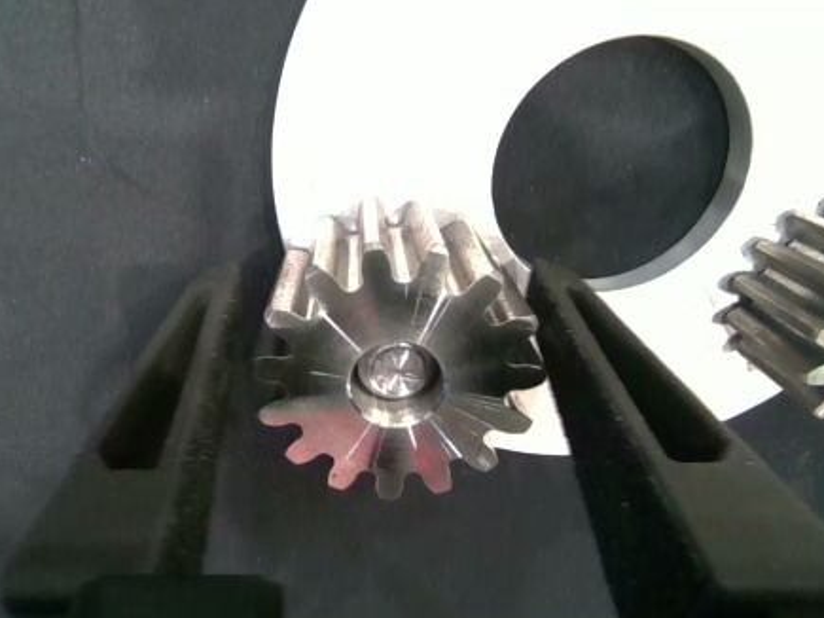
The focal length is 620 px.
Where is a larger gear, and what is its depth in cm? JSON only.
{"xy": [400, 315], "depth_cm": 9.8}
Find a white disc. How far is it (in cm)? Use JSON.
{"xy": [429, 42], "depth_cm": 11.1}
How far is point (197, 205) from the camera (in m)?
0.13
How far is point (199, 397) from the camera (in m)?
0.09
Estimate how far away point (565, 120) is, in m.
0.12
